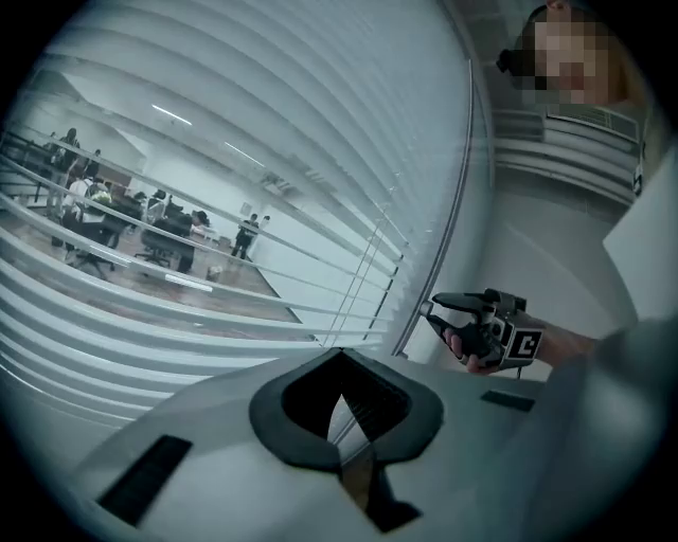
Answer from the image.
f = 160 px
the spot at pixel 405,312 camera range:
0.33 metres
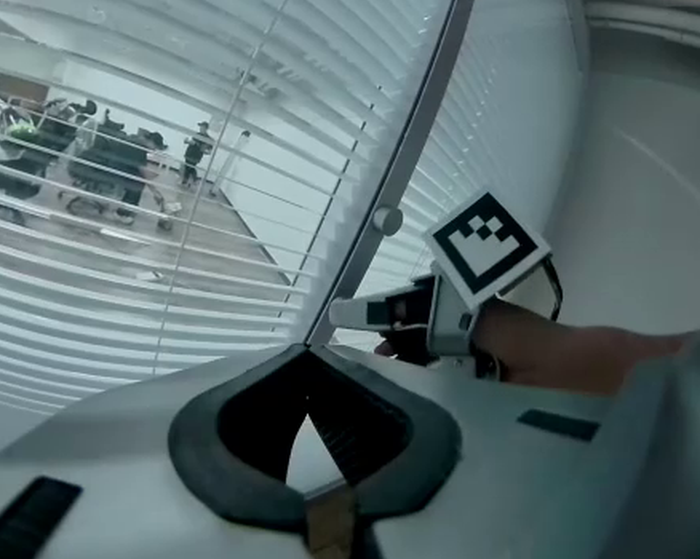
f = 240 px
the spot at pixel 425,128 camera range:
0.26 metres
